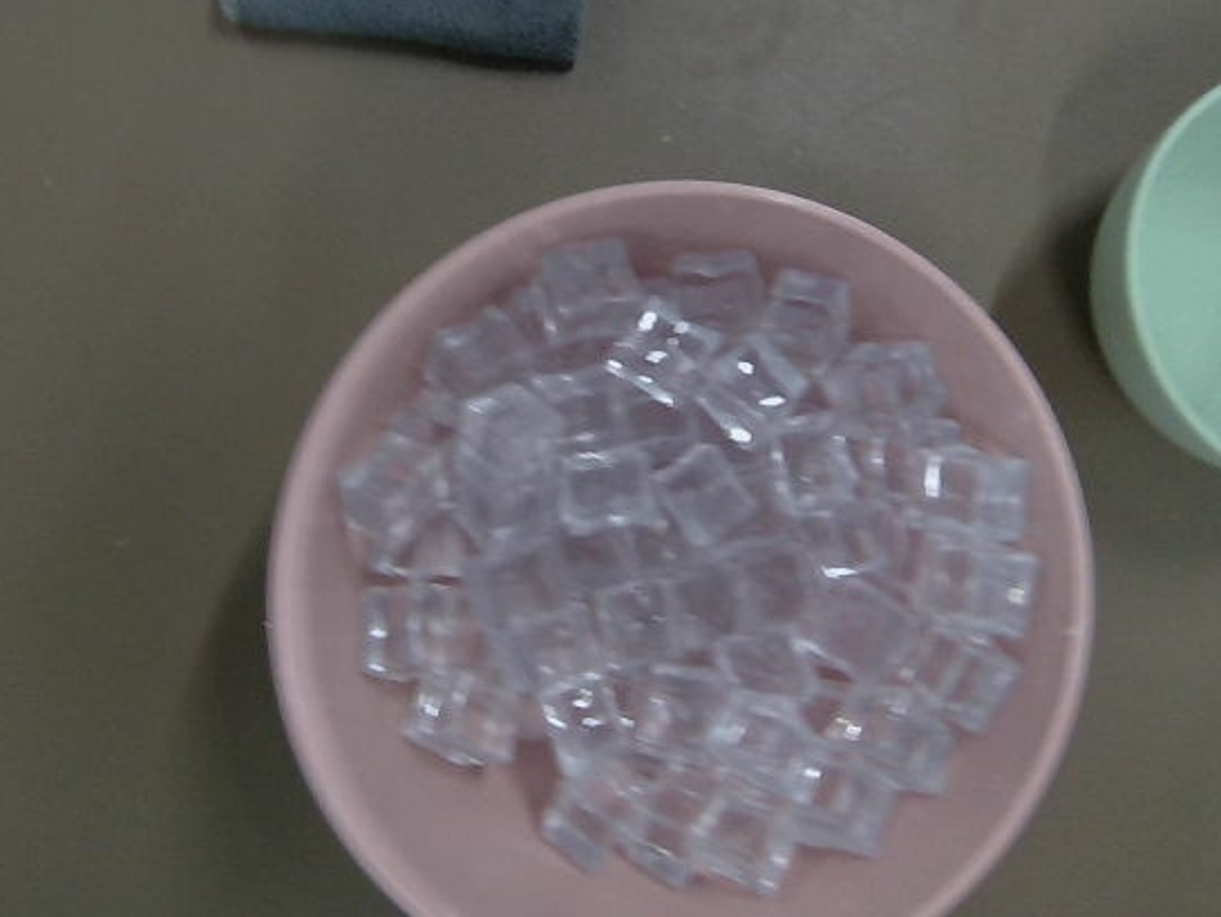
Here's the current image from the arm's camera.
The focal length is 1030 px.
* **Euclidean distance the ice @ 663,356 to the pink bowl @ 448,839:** 14.1 cm
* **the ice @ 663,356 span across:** 2.4 cm
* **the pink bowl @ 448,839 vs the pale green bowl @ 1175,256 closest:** the pink bowl
